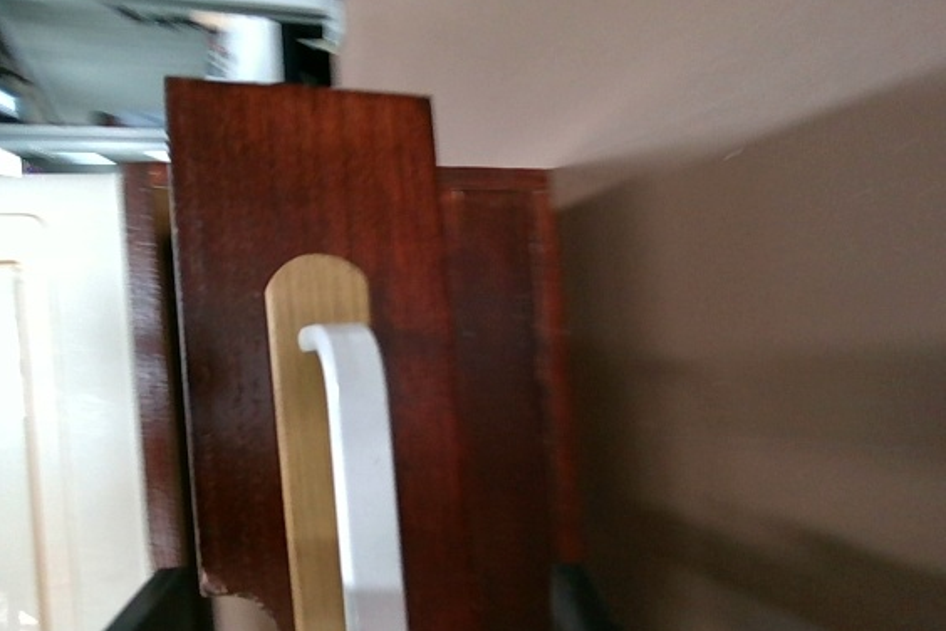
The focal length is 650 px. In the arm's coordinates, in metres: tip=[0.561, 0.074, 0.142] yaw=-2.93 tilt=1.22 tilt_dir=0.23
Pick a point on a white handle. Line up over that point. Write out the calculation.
White handle: pixel (368, 532)
Where the gripper would land: (784, 464)
Gap right in the picture ~ 0.009 m (as if seen from straight overhead; perspective puts the point's pixel left of the landing spot)
Gap up in the picture ~ 0.008 m (as if seen from straight overhead; perspective puts the point's pixel below the landing spot)
Picture right, in the arm's axes = (cos(yaw), sin(yaw)) = (cos(-2.93), sin(-2.93)) = (-0.978, -0.210)
Picture up, in the arm's axes = (-sin(yaw), cos(yaw)) = (0.210, -0.978)
Move = gap right * picture right + gap up * picture up = 0.009 * (-0.978, -0.210) + 0.008 * (0.210, -0.978) = (-0.007, -0.010) m
Goal = tip + move = (0.561, 0.074) + (-0.007, -0.010) = (0.554, 0.064) m
Distance to move = sqrt((-0.007)**2 + (-0.010)**2) = 0.012 m
Lined up already (within 0.02 m)? 0.012 < 0.02, so yes
